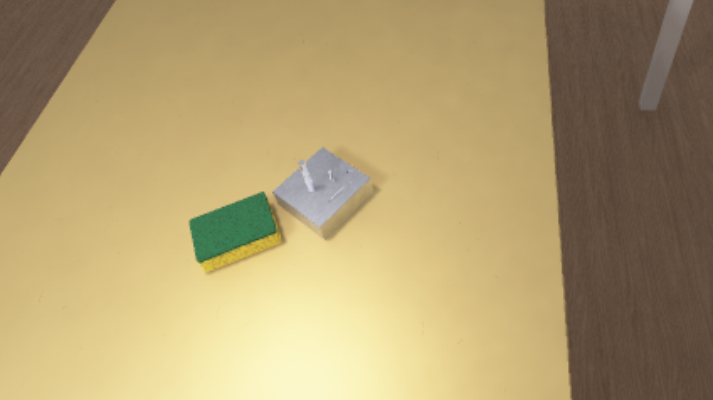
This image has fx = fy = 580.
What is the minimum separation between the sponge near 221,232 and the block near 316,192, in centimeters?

1.0 cm

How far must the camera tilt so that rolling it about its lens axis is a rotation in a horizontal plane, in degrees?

36°

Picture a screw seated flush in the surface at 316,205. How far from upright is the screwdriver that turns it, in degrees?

0°

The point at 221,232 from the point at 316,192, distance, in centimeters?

13.4 cm

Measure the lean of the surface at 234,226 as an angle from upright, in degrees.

90°

